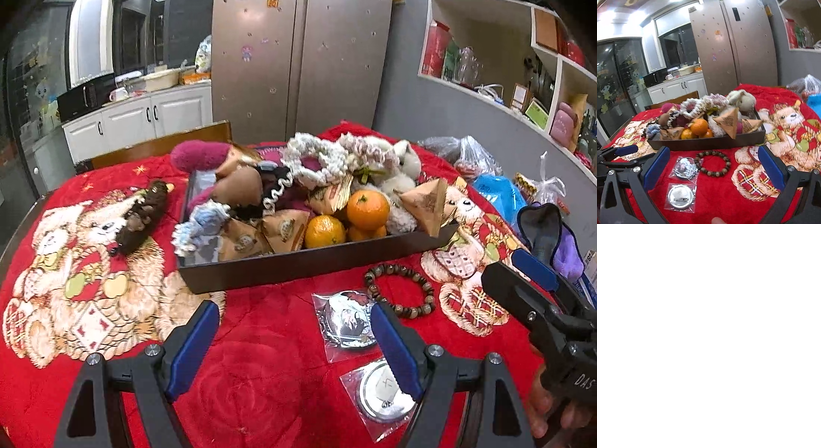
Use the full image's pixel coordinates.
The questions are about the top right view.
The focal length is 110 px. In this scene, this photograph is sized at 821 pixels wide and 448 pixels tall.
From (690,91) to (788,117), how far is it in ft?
5.569

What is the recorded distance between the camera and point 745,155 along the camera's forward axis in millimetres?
200

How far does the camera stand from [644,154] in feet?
0.874

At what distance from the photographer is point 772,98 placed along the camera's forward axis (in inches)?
14.33

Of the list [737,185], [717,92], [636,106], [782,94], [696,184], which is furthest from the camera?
[636,106]

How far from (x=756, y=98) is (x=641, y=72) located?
2.467 metres

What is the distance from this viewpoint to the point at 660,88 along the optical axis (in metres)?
1.871

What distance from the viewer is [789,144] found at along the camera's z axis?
0.180 meters

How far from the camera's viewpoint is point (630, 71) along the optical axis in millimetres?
1599

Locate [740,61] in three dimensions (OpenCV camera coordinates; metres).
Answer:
(0.344, -0.560, 1.048)

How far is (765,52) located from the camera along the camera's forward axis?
920 millimetres

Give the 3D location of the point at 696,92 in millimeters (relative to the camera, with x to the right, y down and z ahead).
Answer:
(-76, -120, 640)

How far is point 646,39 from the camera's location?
1729 mm

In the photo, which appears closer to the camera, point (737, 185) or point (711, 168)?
point (737, 185)

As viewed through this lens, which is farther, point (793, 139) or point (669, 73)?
point (669, 73)

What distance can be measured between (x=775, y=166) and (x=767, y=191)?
10.8 centimetres

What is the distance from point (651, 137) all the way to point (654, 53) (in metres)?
2.389
